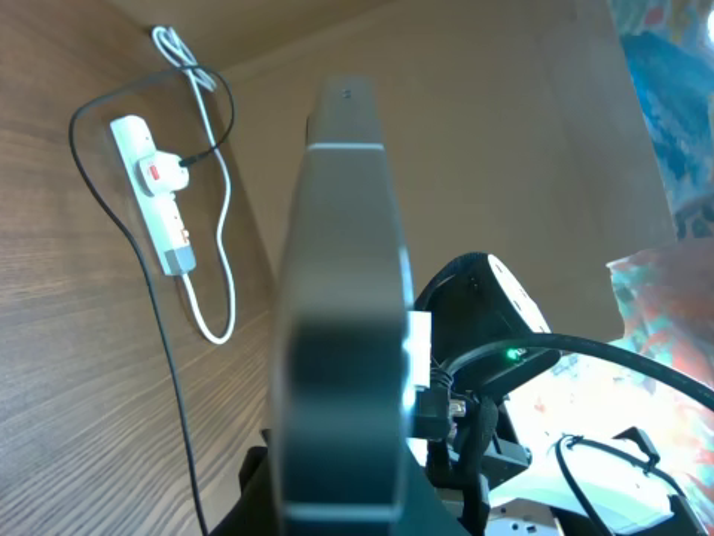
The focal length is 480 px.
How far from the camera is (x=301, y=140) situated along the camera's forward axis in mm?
993

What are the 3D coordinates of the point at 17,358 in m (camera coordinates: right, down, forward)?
(-0.258, 0.068, 0.354)

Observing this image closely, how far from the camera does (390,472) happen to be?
0.178ft

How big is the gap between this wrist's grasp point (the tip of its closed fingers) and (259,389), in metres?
0.723

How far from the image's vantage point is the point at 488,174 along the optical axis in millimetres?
955

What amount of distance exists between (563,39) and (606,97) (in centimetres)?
13.6

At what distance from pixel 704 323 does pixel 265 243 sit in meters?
2.421

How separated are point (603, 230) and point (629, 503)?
67.6 cm

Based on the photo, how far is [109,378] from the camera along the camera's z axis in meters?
0.446

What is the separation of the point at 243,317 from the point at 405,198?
0.404 metres

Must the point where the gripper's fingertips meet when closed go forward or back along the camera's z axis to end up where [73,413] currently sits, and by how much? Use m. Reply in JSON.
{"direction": "forward", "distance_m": 0.295}

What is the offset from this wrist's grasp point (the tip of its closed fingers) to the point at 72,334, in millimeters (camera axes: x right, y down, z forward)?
(-249, 25, 322)

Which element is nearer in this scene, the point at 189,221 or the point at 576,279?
the point at 189,221

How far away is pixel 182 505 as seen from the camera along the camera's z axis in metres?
0.494

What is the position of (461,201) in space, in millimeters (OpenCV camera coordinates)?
(207, -131, 965)

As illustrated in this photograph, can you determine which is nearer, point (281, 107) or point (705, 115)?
point (281, 107)

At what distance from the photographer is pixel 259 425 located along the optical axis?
74.3cm

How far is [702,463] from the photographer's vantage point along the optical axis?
250.1 centimetres

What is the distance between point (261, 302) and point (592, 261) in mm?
647

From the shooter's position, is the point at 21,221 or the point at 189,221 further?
the point at 189,221

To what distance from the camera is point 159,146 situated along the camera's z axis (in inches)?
27.13

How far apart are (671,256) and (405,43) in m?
2.119

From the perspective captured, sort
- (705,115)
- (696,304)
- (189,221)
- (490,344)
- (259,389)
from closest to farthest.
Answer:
(490,344) < (189,221) < (259,389) < (705,115) < (696,304)

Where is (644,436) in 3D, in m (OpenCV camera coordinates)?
(0.252, 0.148, 0.427)

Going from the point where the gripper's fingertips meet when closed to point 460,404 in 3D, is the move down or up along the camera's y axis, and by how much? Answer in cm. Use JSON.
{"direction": "down", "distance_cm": 4.1}

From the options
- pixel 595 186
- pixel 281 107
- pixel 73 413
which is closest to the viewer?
pixel 73 413

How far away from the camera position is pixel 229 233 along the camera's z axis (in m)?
0.855
